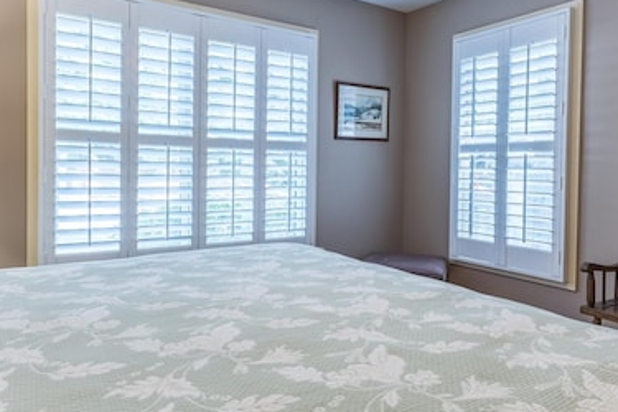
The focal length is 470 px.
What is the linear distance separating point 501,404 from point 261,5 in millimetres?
3105

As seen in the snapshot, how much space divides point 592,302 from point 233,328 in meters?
2.14

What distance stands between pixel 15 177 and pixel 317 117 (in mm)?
2040

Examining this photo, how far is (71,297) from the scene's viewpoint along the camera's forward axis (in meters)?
1.62

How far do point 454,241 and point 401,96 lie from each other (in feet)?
4.49

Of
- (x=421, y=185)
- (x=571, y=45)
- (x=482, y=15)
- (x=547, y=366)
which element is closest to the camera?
(x=547, y=366)

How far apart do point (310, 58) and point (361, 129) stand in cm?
75

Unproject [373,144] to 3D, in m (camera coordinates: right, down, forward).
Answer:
(0.57, -0.54, 4.02)

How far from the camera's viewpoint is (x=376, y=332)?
132 centimetres

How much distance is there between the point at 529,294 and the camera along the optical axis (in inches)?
127

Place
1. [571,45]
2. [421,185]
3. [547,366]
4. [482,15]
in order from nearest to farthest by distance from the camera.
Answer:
[547,366]
[571,45]
[482,15]
[421,185]

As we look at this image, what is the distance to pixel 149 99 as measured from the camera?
293cm

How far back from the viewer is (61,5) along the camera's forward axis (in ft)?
8.65

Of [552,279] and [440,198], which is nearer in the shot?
[552,279]

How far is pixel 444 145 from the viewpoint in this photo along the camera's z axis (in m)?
3.80

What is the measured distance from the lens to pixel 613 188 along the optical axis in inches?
108

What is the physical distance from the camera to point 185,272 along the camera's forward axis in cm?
199

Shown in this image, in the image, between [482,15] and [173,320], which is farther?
[482,15]

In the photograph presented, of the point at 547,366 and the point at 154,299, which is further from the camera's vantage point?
the point at 154,299

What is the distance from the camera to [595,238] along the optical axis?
2.86m

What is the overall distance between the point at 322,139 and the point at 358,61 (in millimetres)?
762

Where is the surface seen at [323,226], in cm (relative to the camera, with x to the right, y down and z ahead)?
(13, 16, 381)

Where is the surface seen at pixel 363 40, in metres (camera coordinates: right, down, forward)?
(0.47, -1.42, 3.87)
